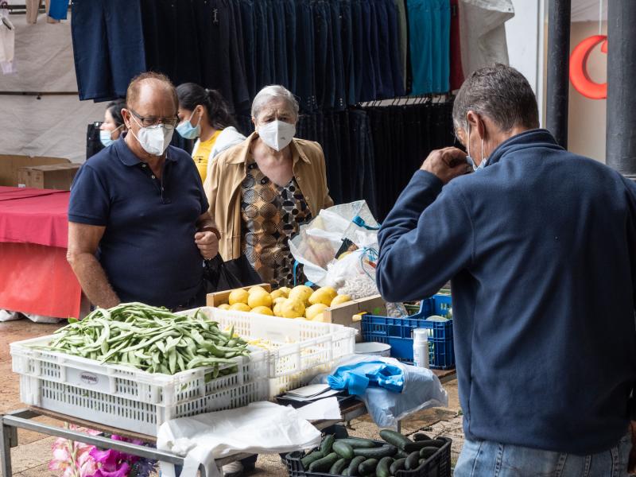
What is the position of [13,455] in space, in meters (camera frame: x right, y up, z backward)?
(-1.67, -1.19, -4.91)

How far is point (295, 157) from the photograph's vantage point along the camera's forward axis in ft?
16.5

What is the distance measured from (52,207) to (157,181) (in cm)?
370

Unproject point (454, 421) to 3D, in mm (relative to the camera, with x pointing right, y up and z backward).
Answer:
(828, -1112, -5445)

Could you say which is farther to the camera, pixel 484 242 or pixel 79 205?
pixel 79 205

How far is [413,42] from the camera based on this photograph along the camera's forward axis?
8.86 m

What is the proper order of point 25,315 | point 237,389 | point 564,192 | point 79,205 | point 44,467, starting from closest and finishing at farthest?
1. point 564,192
2. point 237,389
3. point 79,205
4. point 44,467
5. point 25,315

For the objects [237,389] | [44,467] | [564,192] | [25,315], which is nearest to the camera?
[564,192]

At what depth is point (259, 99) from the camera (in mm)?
5027

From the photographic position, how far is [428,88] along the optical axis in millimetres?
9008

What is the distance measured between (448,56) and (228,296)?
19.4 feet

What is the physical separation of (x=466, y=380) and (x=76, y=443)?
1807 mm

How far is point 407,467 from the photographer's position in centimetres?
340

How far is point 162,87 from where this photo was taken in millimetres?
3828

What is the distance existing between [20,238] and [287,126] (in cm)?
319

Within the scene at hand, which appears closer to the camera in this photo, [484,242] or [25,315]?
[484,242]

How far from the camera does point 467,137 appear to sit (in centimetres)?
231

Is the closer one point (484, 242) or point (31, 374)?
point (484, 242)

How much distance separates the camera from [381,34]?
854cm

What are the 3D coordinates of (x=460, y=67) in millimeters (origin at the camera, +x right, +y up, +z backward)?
(1476, 1772, -9281)

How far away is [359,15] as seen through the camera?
8273 millimetres

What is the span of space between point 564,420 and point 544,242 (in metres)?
0.42

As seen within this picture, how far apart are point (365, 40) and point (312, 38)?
774mm
